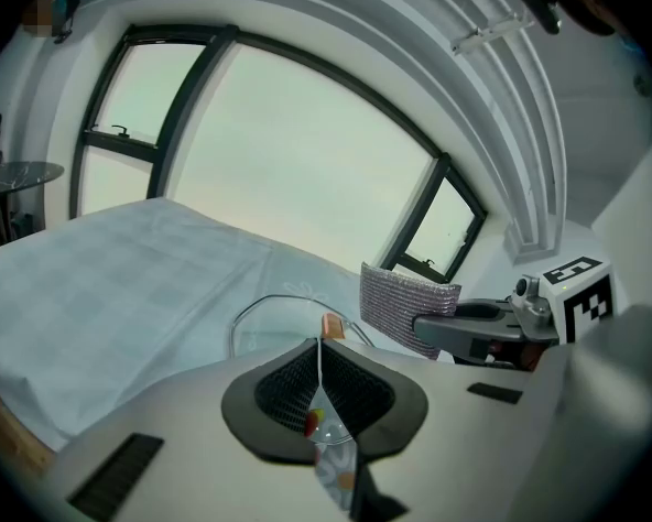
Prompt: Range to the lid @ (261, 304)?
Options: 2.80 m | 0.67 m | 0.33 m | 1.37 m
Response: 0.33 m

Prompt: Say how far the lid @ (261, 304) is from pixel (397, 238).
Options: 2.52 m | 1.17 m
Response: 1.17 m

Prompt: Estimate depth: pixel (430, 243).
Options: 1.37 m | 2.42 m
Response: 1.37 m

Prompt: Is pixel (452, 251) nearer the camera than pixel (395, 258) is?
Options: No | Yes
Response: No

